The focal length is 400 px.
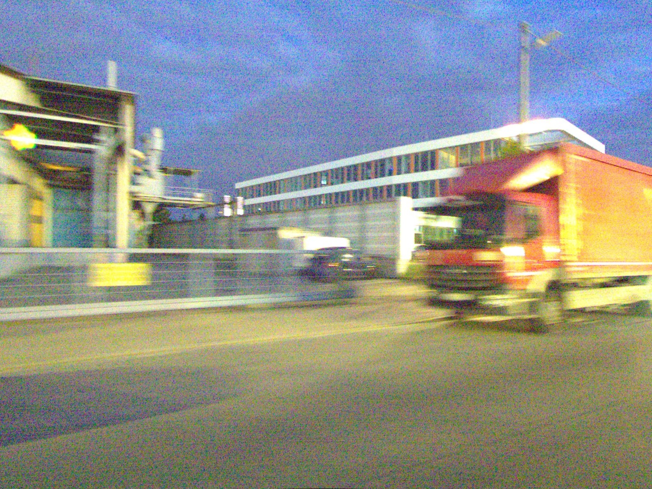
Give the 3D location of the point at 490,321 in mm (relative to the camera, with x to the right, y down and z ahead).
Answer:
(3758, 1690, 9138)

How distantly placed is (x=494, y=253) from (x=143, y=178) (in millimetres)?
30978

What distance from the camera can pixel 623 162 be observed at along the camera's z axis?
30.6 feet

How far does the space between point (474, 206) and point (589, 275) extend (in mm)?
2920

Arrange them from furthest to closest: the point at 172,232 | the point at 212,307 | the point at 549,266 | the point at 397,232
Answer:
the point at 172,232 → the point at 397,232 → the point at 212,307 → the point at 549,266

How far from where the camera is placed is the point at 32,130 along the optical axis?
2133 cm

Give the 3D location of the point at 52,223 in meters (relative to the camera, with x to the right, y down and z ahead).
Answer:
(-19.29, -1.45, 28.28)

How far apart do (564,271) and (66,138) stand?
24756 millimetres

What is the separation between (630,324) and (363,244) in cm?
1431

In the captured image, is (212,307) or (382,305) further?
(382,305)

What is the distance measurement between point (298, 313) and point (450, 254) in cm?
365

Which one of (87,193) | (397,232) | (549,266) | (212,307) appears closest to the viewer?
(549,266)

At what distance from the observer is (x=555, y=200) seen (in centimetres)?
802

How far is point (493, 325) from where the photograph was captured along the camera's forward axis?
28.0 ft

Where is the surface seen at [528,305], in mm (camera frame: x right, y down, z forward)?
(3746, 1086, 7410)

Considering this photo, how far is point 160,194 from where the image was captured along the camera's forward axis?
32687mm

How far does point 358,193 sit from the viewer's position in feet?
210

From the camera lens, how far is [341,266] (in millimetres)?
10831

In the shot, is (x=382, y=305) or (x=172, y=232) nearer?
(x=382, y=305)

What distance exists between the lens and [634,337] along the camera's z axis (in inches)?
290

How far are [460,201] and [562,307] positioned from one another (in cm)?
288

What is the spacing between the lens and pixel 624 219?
924 cm
